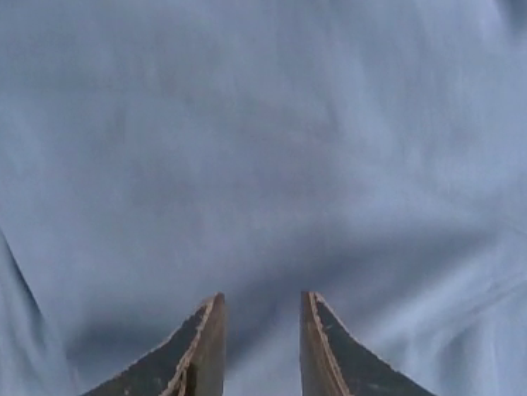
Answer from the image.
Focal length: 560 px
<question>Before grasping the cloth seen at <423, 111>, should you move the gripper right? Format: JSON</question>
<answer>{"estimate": true}</answer>
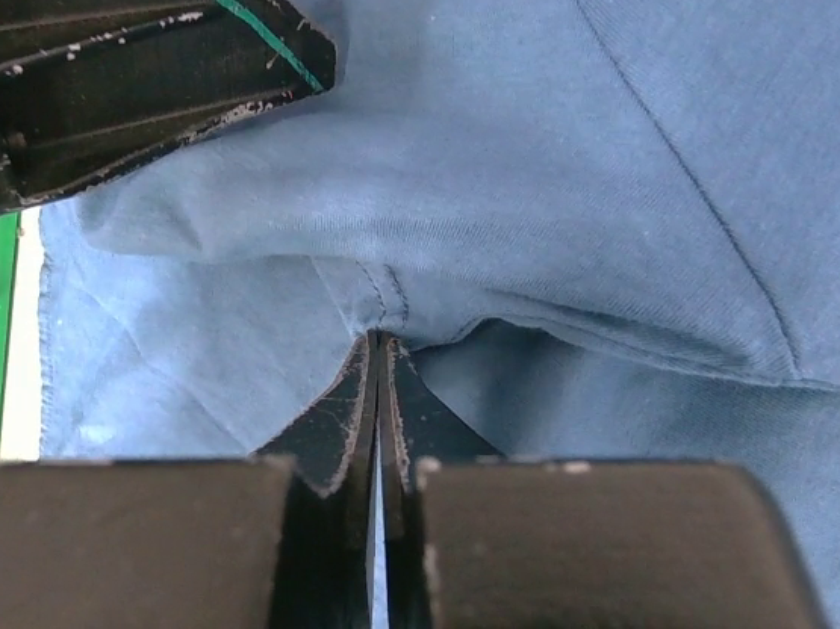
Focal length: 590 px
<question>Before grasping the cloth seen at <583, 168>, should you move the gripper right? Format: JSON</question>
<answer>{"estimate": true}</answer>
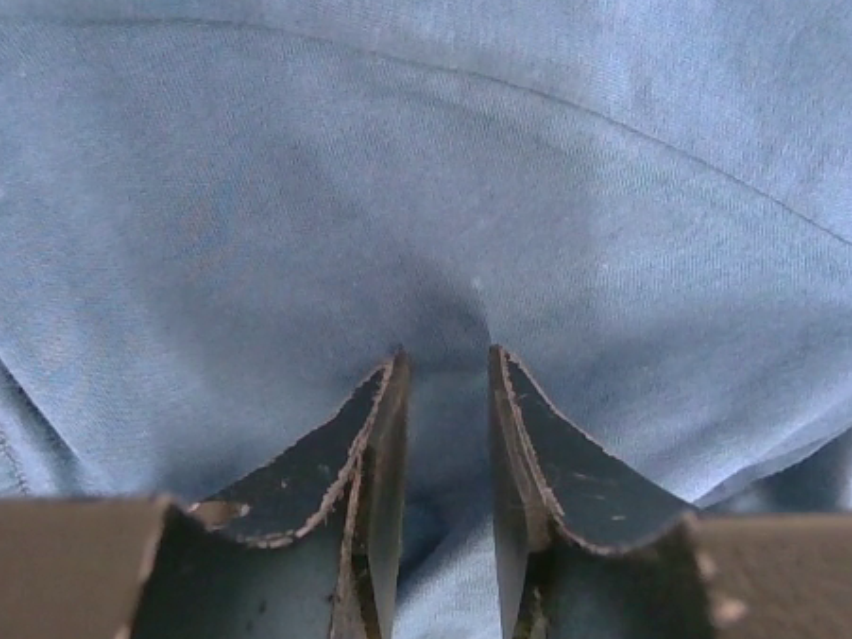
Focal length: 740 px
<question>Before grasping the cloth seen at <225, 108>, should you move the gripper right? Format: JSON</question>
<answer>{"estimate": false}</answer>
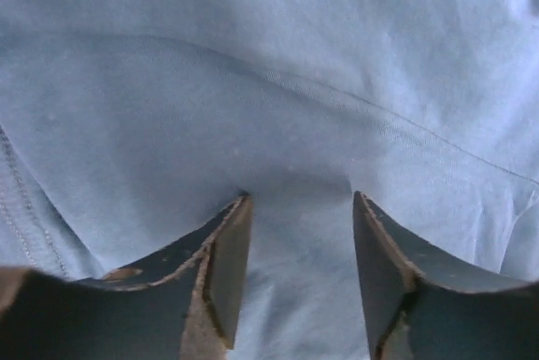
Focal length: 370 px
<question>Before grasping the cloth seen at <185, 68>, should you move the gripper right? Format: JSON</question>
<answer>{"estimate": false}</answer>
